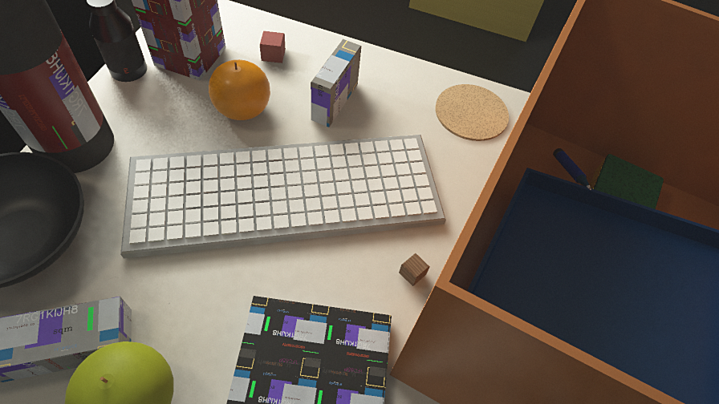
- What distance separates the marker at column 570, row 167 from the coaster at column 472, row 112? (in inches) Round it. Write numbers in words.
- six inches
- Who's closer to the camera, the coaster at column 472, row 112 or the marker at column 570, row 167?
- the marker
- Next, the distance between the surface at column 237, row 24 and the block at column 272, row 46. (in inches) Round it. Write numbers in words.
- four inches
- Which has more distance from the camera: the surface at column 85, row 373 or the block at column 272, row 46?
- the block at column 272, row 46
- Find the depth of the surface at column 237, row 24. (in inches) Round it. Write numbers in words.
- thirty inches
